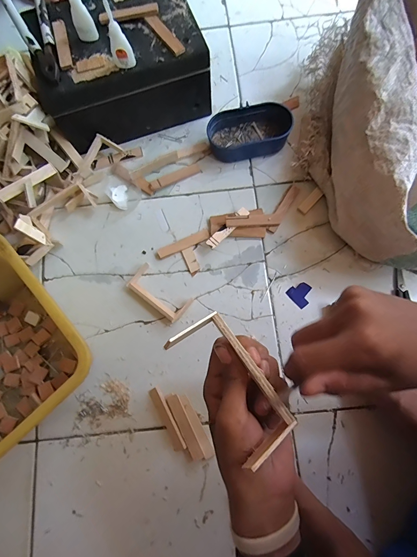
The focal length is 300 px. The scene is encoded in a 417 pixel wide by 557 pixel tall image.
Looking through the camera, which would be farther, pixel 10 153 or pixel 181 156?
pixel 181 156

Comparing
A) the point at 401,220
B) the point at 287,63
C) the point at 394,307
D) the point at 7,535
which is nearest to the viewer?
the point at 394,307

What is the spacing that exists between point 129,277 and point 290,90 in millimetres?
508

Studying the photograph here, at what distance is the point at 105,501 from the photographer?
447 mm

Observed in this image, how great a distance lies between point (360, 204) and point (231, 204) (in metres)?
0.216

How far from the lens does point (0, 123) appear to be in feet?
1.517

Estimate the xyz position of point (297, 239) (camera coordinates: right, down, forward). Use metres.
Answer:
(0.161, -0.071, 0.542)

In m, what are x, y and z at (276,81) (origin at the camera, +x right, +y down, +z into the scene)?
(0.143, -0.412, 0.629)

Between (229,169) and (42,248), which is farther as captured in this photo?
(229,169)

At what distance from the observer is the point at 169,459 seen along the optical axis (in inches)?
18.00

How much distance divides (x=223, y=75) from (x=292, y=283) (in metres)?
0.462

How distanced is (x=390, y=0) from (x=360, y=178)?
27.3 cm

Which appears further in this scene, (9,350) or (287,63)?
(287,63)

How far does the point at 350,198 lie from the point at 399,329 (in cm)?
31.5

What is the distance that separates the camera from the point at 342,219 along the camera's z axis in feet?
1.632

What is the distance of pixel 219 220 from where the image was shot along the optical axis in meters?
0.537

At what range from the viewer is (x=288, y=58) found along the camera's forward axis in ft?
2.048

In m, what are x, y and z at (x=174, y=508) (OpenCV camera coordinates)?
(-0.050, 0.337, 0.441)

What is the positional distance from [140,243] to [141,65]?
28.5cm

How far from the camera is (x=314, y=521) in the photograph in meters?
0.376

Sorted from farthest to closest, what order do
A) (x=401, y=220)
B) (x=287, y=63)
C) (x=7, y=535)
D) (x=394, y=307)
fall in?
(x=287, y=63) → (x=7, y=535) → (x=401, y=220) → (x=394, y=307)

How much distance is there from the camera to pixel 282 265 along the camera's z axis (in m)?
0.530

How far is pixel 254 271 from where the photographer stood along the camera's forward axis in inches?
20.88
